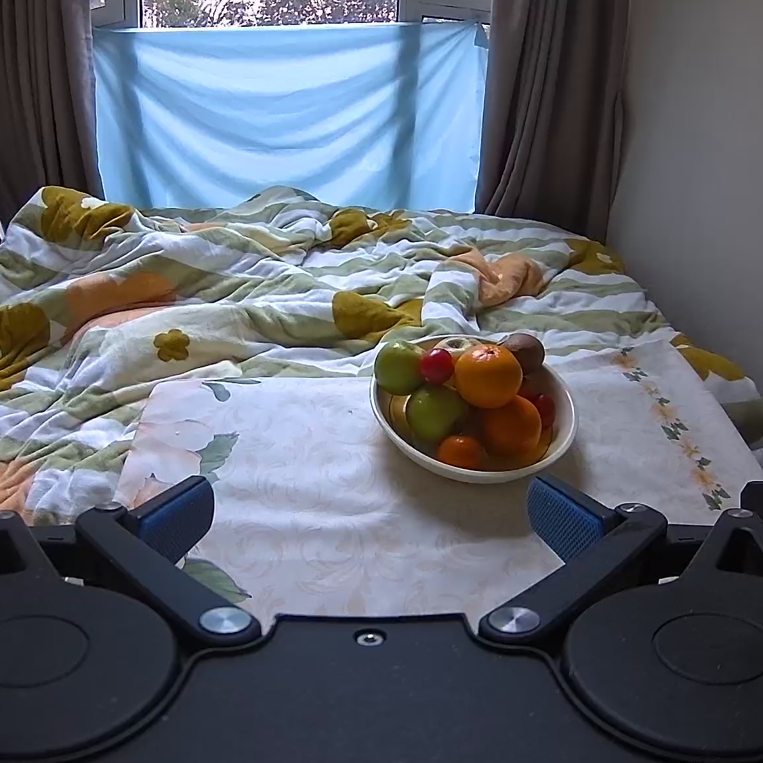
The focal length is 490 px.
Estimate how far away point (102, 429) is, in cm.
65.8
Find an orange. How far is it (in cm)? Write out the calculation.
Position in the image: (487, 373)
Opposite edges: (459, 392), (516, 359)
Size in pixels = sqrt((516 - 459)**2 + (392 - 359)**2) = 66 px
Real size ~ 5.4 cm
Distance from the camera = focal length * real size / size in pixels = 490 * 5.4 / 66 = 40.1 cm
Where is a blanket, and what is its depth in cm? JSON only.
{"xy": [6, 397], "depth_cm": 69.1}
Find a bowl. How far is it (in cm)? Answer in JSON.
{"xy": [564, 426], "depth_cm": 42.0}
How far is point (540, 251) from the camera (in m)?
1.103
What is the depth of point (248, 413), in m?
0.449
